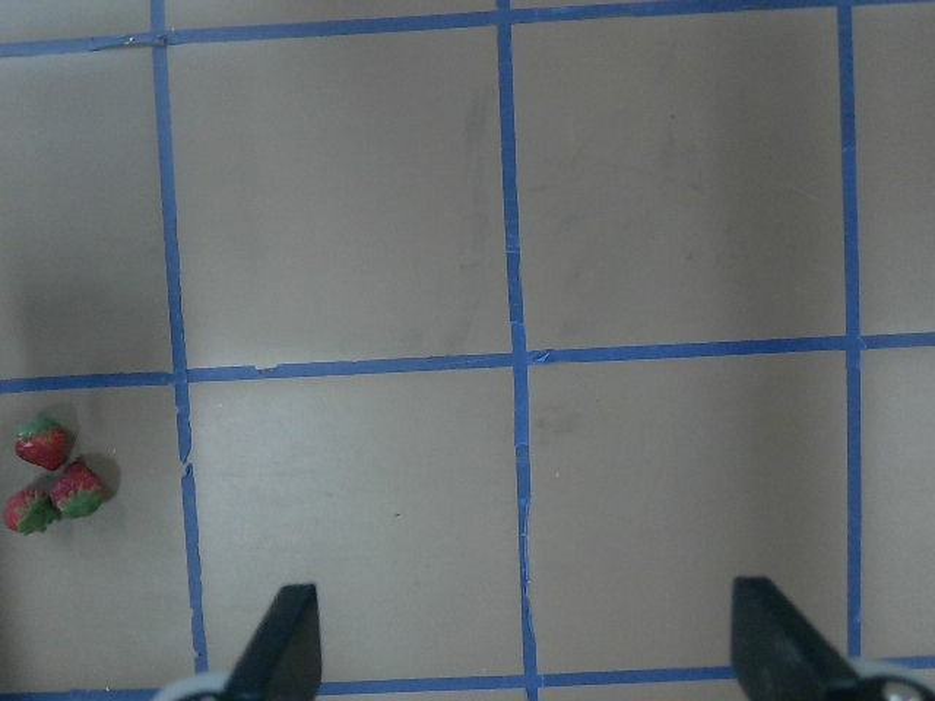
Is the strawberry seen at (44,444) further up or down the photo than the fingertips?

The strawberry seen at (44,444) is further up in the photo.

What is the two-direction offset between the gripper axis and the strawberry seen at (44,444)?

It's 309 millimeters left and 37 millimeters down in the gripper's frame.

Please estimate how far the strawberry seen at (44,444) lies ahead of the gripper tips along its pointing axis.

Around 300 millimeters forward.

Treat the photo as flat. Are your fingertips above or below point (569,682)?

The fingertips appear above point (569,682) in the photo.

